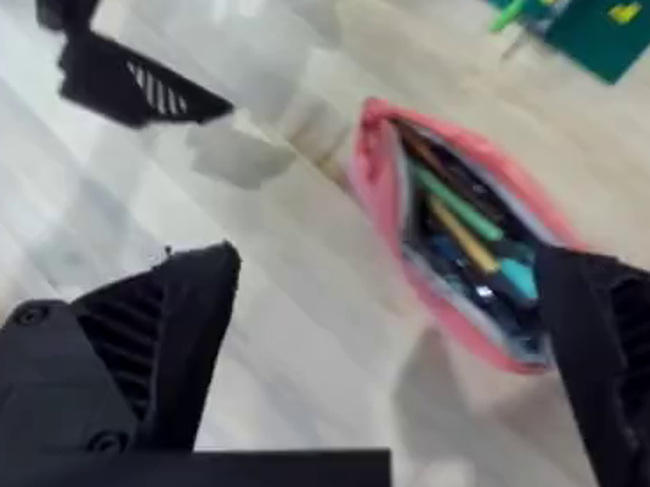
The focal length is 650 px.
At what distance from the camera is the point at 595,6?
498mm

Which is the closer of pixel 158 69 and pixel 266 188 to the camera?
pixel 158 69

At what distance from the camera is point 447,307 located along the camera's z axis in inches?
17.04

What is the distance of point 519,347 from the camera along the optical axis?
0.431 metres

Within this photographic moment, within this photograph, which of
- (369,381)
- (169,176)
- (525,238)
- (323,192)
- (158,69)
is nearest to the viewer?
(158,69)

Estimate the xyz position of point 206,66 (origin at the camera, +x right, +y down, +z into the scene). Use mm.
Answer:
(-106, -160, 588)

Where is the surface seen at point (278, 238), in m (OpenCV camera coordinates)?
(-0.037, -0.005, 0.537)

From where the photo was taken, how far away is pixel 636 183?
1.529 ft

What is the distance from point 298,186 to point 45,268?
0.781 feet

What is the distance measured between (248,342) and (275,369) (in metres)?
0.031

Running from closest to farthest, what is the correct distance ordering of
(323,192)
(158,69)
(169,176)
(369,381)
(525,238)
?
1. (158,69)
2. (525,238)
3. (369,381)
4. (323,192)
5. (169,176)

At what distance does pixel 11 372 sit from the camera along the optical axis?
0.428 ft

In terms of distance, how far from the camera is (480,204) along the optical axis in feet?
1.499

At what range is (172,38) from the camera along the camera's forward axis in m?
0.604

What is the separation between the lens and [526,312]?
1.449 ft

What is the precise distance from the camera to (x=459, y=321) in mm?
430

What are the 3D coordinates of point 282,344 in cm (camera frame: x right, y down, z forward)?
(-3.2, 7.9, 51.9)

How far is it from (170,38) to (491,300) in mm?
379

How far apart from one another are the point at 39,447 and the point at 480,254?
14.86 inches

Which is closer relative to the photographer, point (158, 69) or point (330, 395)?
point (158, 69)

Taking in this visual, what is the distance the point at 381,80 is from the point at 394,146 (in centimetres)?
13.9

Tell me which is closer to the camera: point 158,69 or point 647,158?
point 158,69

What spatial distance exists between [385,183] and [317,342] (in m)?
0.146
